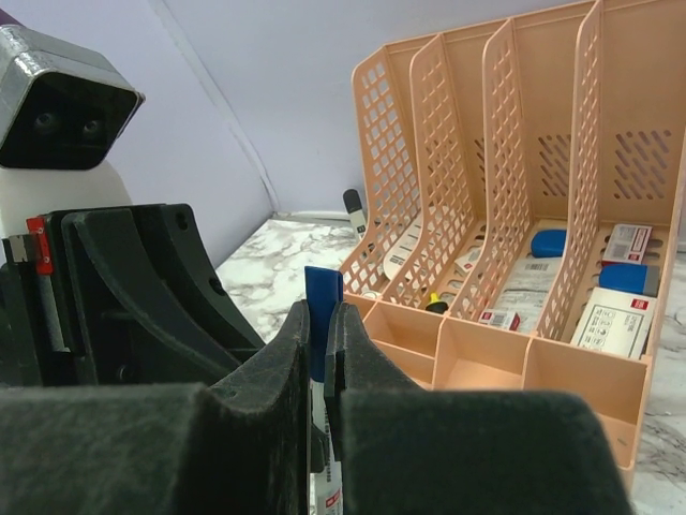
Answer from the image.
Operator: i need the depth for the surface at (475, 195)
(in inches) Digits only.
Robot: 23.6
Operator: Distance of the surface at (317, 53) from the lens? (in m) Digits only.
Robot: 0.602
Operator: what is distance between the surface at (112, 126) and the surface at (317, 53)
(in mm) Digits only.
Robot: 504
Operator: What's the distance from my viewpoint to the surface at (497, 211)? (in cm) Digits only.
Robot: 47.1
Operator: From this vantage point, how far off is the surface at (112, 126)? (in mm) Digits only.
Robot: 163
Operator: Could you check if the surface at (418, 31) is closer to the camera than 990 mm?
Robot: Yep.
